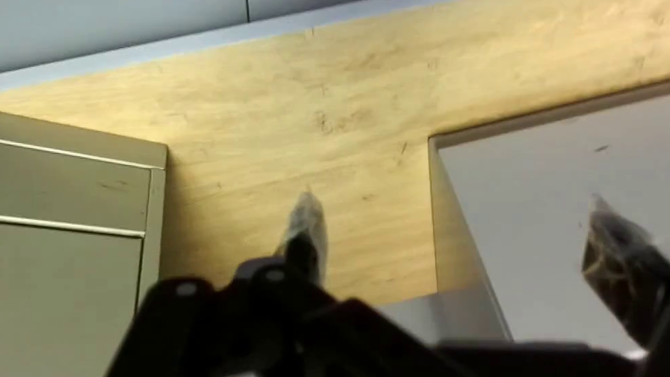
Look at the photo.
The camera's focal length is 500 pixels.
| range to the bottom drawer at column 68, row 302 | 42 centimeters |
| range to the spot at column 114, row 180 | 51 centimeters |
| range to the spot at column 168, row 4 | 50 centimeters |
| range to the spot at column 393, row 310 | 91 centimeters |
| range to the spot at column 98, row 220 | 47 centimeters |
